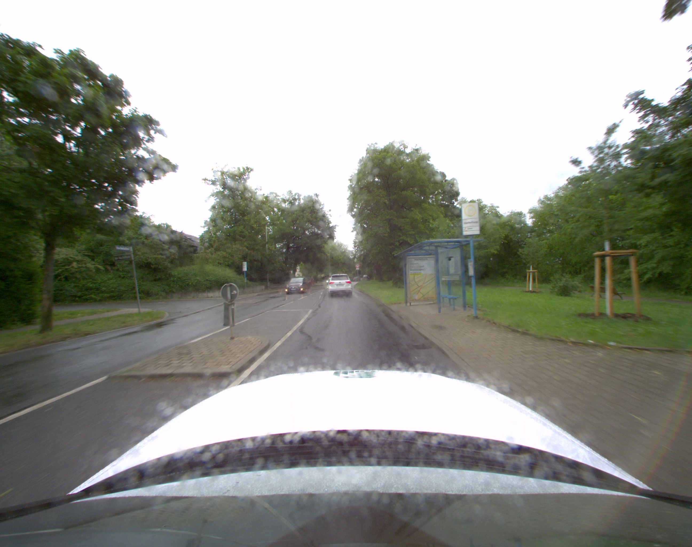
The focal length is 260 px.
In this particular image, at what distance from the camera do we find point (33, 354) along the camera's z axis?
5.50 meters

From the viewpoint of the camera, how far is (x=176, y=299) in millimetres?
20016

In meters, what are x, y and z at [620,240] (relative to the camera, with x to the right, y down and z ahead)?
(23.59, -2.71, 22.64)

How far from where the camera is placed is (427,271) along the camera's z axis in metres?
11.4

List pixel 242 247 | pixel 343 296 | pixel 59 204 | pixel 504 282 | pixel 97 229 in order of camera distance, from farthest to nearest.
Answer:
pixel 504 282, pixel 242 247, pixel 343 296, pixel 97 229, pixel 59 204

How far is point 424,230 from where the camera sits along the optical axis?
25783 mm

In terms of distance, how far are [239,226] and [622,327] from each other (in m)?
36.9

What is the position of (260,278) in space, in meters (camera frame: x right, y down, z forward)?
(-13.14, 0.87, 37.51)

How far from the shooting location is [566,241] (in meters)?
24.3

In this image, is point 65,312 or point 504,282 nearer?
point 65,312

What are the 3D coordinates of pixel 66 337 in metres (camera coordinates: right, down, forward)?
(-7.56, 1.71, 6.88)

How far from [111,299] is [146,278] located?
2385mm

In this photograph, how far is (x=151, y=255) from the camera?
63.8 ft

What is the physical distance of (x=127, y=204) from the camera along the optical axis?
28.1 ft

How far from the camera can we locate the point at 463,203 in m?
7.46

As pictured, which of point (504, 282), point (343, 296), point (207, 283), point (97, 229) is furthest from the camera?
point (504, 282)

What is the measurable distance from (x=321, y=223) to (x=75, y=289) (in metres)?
32.8

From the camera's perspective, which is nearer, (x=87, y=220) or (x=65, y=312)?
(x=87, y=220)

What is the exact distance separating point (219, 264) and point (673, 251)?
111 feet

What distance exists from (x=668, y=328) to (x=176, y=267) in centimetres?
2891

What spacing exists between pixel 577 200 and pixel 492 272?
1736 inches

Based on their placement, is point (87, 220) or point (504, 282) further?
point (504, 282)

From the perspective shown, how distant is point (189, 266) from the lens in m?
22.1
